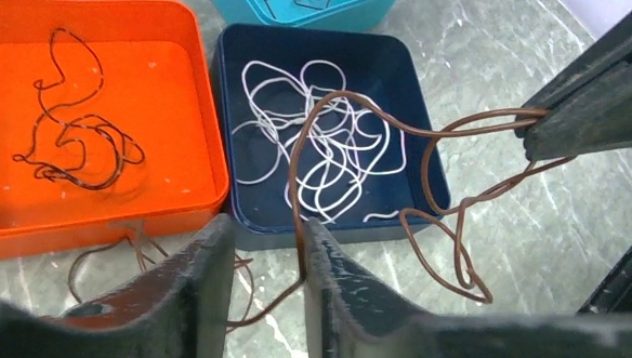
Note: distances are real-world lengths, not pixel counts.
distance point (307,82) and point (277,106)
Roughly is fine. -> roughly 4 cm
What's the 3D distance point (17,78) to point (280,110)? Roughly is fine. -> roughly 22 cm
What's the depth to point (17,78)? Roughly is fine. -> roughly 36 cm
